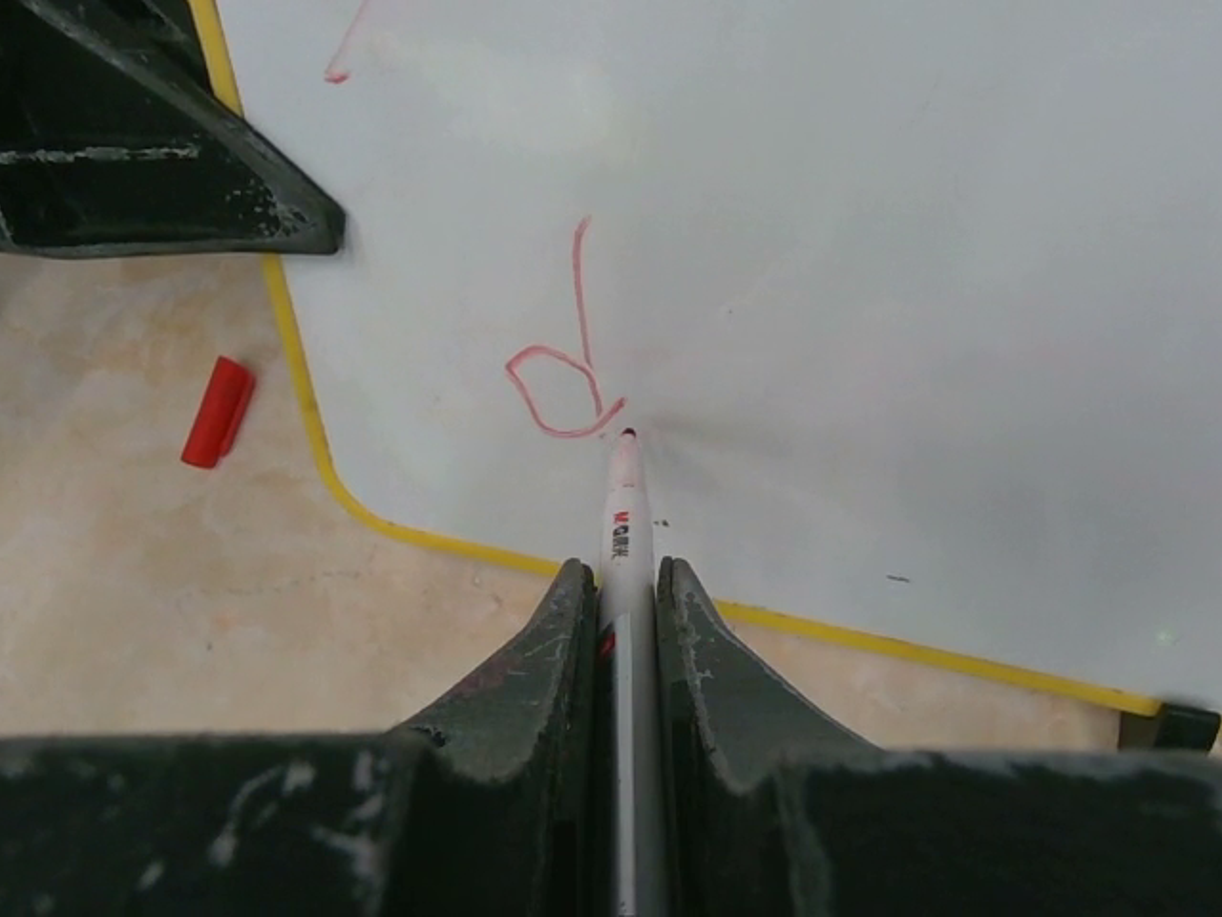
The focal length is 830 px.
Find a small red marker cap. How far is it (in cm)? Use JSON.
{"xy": [231, 381], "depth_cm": 30.6}
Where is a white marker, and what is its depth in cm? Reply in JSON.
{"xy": [625, 621], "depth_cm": 12.6}
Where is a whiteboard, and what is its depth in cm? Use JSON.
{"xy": [1024, 253], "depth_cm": 16.5}
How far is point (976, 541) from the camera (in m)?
0.207
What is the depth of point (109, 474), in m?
0.310
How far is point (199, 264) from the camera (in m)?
0.333
